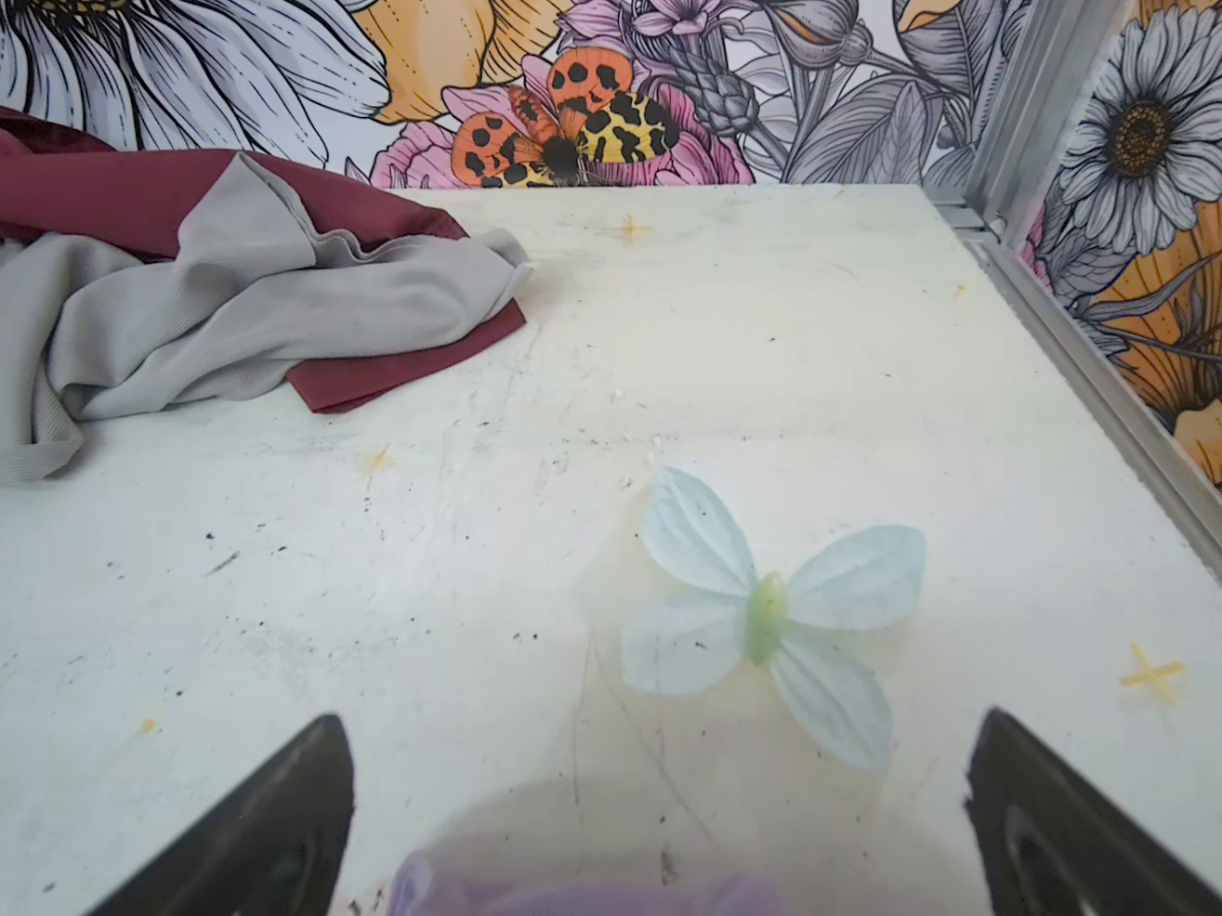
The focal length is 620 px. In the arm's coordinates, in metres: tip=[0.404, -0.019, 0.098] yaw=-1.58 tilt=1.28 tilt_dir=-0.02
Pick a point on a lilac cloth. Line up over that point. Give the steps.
Lilac cloth: at (421, 883)
Spot straight below the gripper: (647, 889)
Offset right in the image ≈ -0.057 m
Offset up in the image ≈ 0.001 m
Image right, in the arm's axes = (cos(yaw), sin(yaw)) = (cos(-1.58), sin(-1.58)) = (-0.009, -1.000)
Image up, in the arm's axes = (-sin(yaw), cos(yaw)) = (1.000, -0.009)
Move = offset right × image right + offset up × image up = -0.057 × (-0.009, -1.000) + 0.001 × (1.000, -0.009) = (0.002, 0.057) m
Target = tip + move = (0.404, -0.019) + (0.002, 0.057) = (0.406, 0.038) m
Length of the move = √(0.002² + 0.057²) = 0.057 m
Already lined up (within 0.02 m)? 0.057 ≥ 0.02, so no
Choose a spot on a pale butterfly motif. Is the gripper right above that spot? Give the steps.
Pale butterfly motif: at (768, 620)
Spot straight below the gripper: (647, 889)
Offset right in the image ≈ 0.040 m
Offset up in the image ≈ 0.068 m
Image right, in the arm's axes = (cos(yaw), sin(yaw)) = (cos(-1.58), sin(-1.58)) = (-0.009, -1.000)
Image up, in the arm's axes = (-sin(yaw), cos(yaw)) = (1.000, -0.009)
Move = offset right × image right + offset up × image up = 0.040 × (-0.009, -1.000) + 0.068 × (1.000, -0.009) = (0.068, -0.041) m
Target = tip + move = (0.404, -0.019) + (0.068, -0.041) = (0.472, -0.060) m
Length of the move = √(0.068² + (-0.041)²) = 0.079 m
Lined up (within 0.02 m)? 0.079 ≥ 0.02, so no
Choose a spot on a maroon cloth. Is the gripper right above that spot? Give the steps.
Maroon cloth: at (19, 178)
Spot straight below the gripper: (647, 889)
Offset right in the image ≈ -0.272 m
Offset up in the image ≈ 0.225 m
Image right, in the arm's axes = (cos(yaw), sin(yaw)) = (cos(-1.58), sin(-1.58)) = (-0.009, -1.000)
Image up, in the arm's axes = (-sin(yaw), cos(yaw)) = (1.000, -0.009)
Move = offset right × image right + offset up × image up = -0.272 × (-0.009, -1.000) + 0.225 × (1.000, -0.009) = (0.227, 0.270) m
Target = tip + move = (0.404, -0.019) + (0.227, 0.270) = (0.631, 0.251) m
Length of the move = √(0.227² + 0.270²) = 0.353 m
Lined up (within 0.02 m)? 0.353 ≥ 0.02, so no
